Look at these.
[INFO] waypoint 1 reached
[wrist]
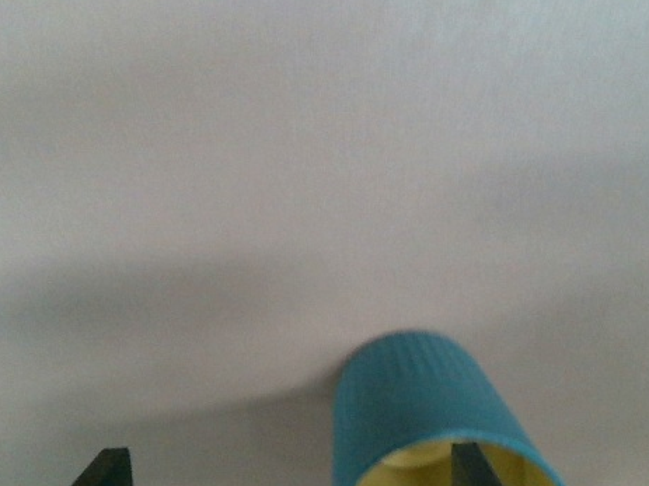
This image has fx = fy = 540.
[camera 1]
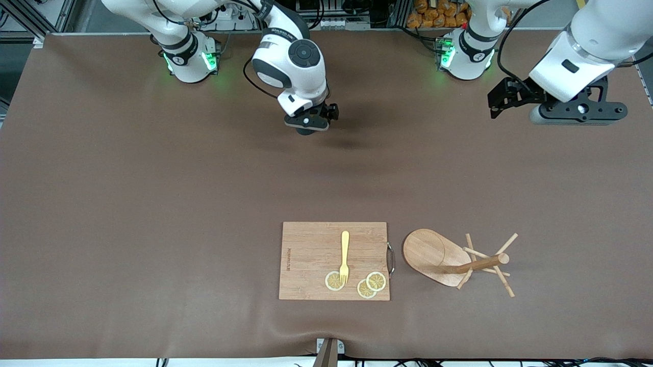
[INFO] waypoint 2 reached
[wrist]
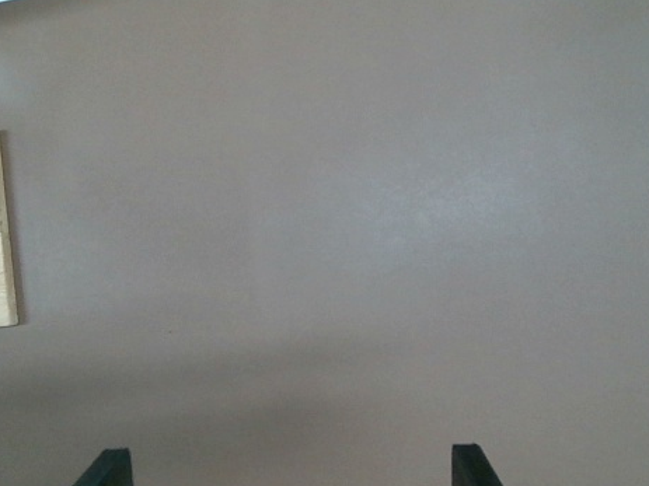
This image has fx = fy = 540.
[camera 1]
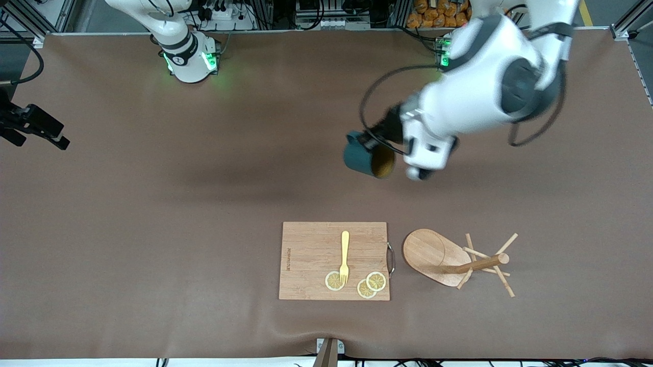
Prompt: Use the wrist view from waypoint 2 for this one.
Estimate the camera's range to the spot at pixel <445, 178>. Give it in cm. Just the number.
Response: 62.7

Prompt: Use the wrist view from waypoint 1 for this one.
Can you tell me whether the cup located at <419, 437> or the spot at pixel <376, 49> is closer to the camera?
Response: cup located at <419, 437>

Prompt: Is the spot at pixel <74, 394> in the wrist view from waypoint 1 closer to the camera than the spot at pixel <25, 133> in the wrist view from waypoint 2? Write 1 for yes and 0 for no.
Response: 1

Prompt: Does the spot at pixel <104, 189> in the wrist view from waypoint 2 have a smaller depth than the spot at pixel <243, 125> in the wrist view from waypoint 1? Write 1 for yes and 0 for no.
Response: 0

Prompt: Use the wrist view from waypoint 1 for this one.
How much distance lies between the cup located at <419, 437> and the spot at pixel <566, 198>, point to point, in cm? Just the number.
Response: 13.3

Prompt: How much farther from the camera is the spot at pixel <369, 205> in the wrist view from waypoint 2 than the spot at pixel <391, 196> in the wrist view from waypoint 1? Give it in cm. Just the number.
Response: 38.4

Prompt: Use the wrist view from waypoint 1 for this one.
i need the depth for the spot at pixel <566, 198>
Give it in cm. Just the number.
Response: 24.7

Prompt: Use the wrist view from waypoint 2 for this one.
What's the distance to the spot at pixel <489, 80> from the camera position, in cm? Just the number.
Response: 62.9

